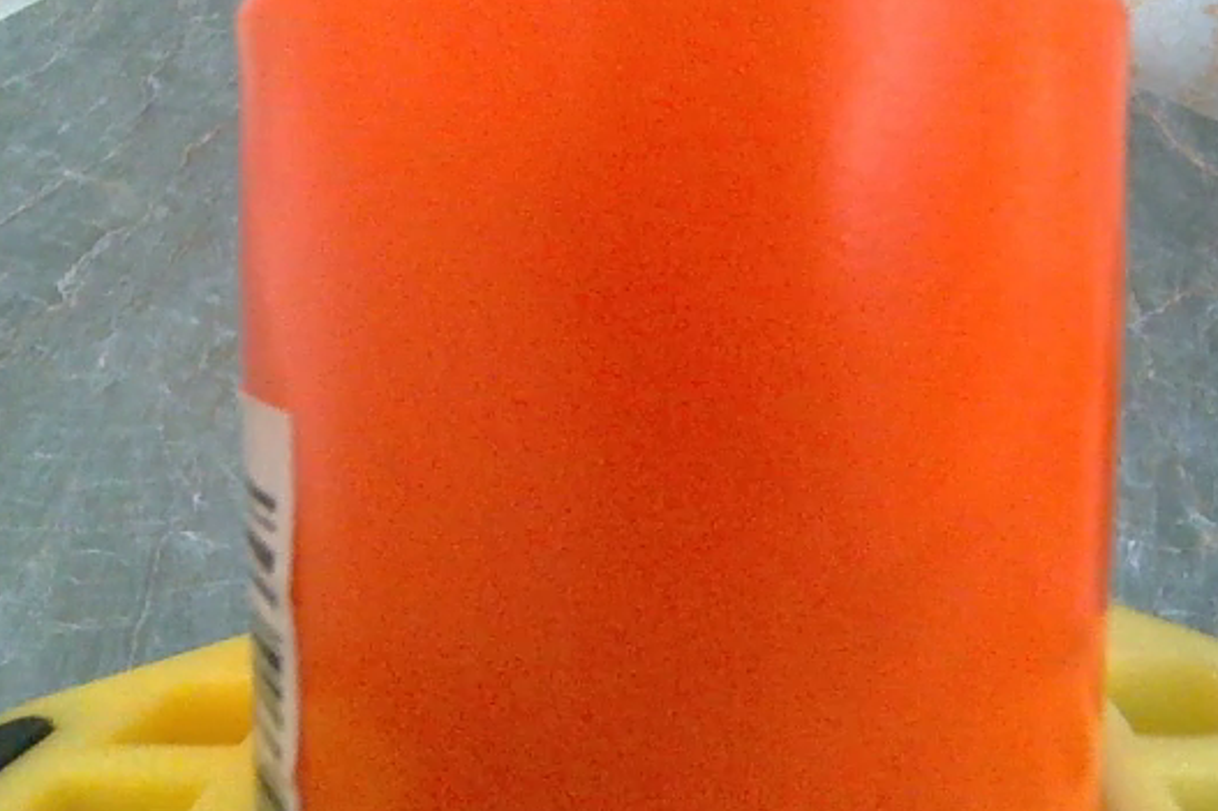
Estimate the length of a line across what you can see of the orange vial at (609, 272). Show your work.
Actual size ~ 5.5 cm
Edges: (246, 272), (1119, 272)
Apparent size = 1119 - 246 = 873 px
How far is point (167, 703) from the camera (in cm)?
6.9
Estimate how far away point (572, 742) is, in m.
0.05
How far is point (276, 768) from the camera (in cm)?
6.0
